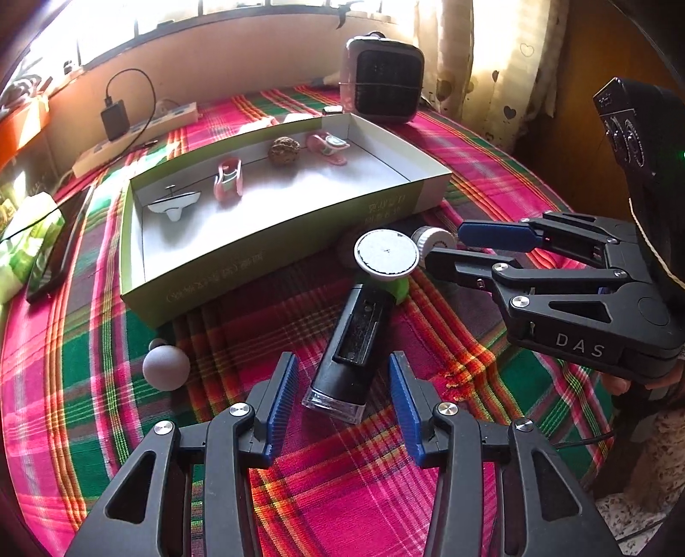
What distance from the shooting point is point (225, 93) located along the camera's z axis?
0.40 m

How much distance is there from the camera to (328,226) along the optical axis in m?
0.15

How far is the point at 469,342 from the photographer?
0.14 meters

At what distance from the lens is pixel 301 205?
0.645 ft

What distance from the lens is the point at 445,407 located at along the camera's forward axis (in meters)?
0.08

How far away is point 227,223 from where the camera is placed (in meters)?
0.18

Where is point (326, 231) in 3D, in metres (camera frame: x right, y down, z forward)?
(-0.009, -0.036, 0.157)

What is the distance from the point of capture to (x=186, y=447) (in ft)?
0.20

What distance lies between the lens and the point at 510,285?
97 mm

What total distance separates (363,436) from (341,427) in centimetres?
1.1

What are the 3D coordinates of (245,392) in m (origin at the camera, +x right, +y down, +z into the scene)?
(-0.048, 0.050, 0.116)

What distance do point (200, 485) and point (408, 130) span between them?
43.1cm

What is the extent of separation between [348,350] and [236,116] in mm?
413

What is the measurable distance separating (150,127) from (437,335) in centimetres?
48.6

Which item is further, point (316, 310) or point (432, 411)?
point (316, 310)

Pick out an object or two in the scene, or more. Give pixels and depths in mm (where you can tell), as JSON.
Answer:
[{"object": "grey ball", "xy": [166, 367], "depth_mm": 100}, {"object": "dark phone", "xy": [60, 244]}]

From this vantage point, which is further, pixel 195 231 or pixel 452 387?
pixel 195 231

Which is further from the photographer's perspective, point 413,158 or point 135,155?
point 135,155
